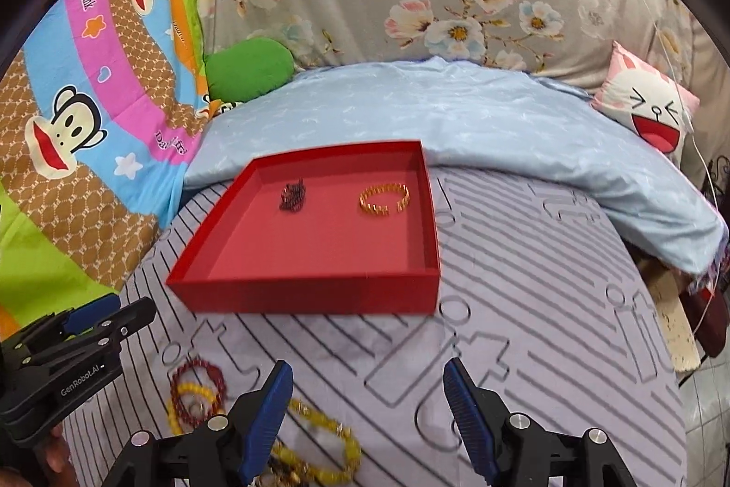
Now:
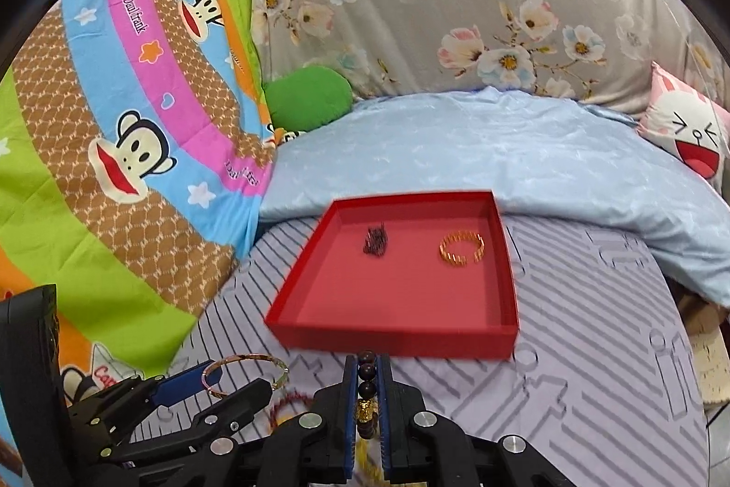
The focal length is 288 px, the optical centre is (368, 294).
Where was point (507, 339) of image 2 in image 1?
[427, 283]
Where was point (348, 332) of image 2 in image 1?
[244, 284]
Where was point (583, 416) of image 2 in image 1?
[531, 379]
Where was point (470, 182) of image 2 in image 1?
[399, 135]
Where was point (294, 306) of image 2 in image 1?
[202, 266]
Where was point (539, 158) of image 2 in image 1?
[479, 116]
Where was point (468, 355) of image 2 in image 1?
[385, 310]
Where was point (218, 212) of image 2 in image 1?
[144, 182]
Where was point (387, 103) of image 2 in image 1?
[328, 73]
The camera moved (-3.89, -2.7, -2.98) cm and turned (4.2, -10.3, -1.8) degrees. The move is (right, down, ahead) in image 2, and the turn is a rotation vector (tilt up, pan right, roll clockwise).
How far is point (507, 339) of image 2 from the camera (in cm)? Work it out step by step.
Match in image 1: (427, 283)
Lens distortion: too large to triangulate
Depth ≈ 20.9 cm
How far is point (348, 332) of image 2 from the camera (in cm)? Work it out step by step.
Match in image 1: (244, 284)
Lens distortion: too large to triangulate
Depth ≈ 24.8 cm
